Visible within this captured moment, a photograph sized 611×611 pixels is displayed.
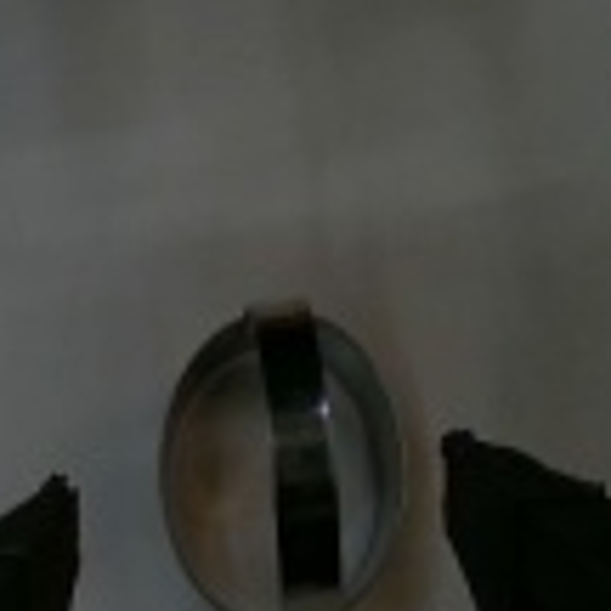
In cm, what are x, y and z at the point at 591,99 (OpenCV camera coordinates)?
(8.8, -4.8, 28.3)

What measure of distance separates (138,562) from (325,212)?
0.311ft

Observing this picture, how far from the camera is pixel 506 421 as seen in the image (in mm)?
261

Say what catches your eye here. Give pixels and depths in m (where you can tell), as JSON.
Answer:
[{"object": "white sheet", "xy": [87, 138], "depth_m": 0.267}, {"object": "cookie cutter", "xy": [274, 472]}]

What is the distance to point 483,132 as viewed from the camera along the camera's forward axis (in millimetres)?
278

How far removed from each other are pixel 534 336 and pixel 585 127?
54 millimetres

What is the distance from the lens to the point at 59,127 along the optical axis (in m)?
0.267

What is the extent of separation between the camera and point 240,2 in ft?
0.915

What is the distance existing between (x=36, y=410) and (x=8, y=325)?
0.021m

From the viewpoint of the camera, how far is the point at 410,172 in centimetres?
27.3

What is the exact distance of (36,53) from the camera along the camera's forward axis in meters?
0.271

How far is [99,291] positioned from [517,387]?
4.89 inches

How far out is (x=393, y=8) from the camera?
0.283m

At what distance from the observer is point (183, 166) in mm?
268

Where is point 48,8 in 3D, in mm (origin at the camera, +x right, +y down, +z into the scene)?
(-80, -69, 273)
